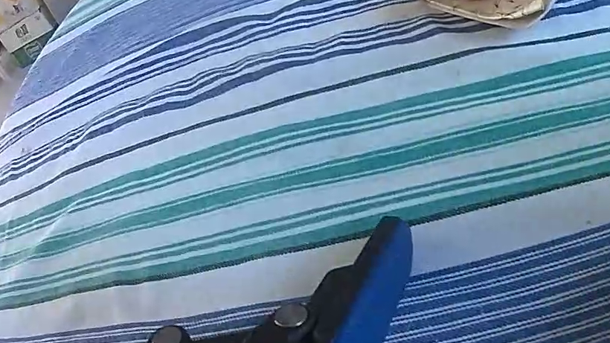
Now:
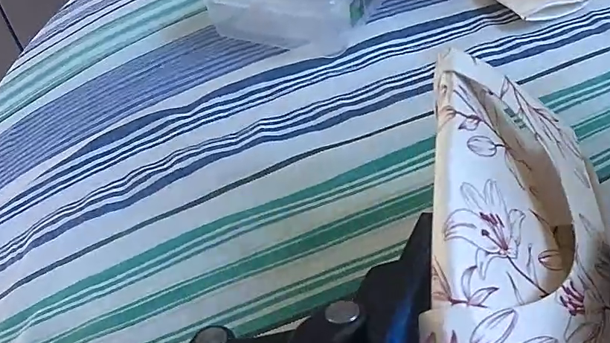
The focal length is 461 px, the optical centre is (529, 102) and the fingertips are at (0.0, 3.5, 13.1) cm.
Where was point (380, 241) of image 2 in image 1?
[442, 172]
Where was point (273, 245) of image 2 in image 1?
[325, 161]
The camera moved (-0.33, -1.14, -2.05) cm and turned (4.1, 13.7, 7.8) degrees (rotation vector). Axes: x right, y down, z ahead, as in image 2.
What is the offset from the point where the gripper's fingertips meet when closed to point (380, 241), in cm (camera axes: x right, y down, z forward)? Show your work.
In image 1: (442, 172)
Lens distortion: too large to triangulate
Depth by eye ≈ 15.1 cm
Right of the camera ≈ -5.2 cm
Down from the camera ≈ 4.9 cm
Offset = (right, down, depth) − fingertips = (-5.2, 4.9, 15.1) − (0.0, 3.5, 13.1) = (-5.2, 1.4, 2.0) cm
Would the fingertips close on that exact spot? no
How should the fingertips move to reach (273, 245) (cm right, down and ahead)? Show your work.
In image 1: (325, 161)
Lens distortion: too large to triangulate
Depth by eye ≈ 14.3 cm
Right of the camera ≈ -9.3 cm
Down from the camera ≈ 5.2 cm
Offset = (right, down, depth) − fingertips = (-9.3, 5.2, 14.3) − (0.0, 3.5, 13.1) = (-9.3, 1.7, 1.2) cm
Would the fingertips close on that exact spot? no
